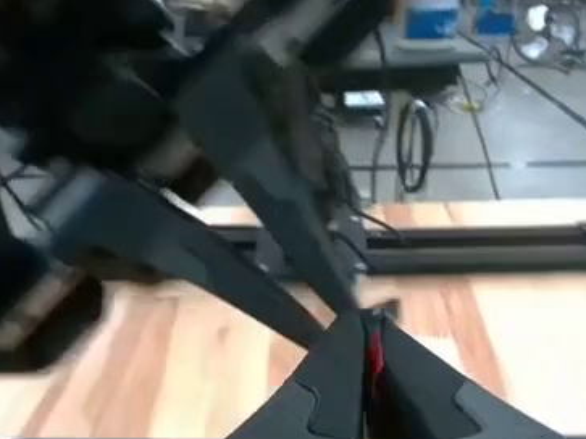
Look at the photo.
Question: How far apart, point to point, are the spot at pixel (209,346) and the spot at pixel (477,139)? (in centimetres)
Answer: About 307.1 centimetres apart.

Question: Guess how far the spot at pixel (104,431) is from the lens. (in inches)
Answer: It's roughly 16.4 inches from the lens.

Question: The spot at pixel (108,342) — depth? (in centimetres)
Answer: Roughly 51.2 centimetres from the viewpoint.

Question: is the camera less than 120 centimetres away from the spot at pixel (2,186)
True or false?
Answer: True

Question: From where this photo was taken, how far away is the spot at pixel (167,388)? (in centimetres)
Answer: 45.6 centimetres from the camera.

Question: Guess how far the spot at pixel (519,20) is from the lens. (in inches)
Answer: Approximately 177.7 inches.

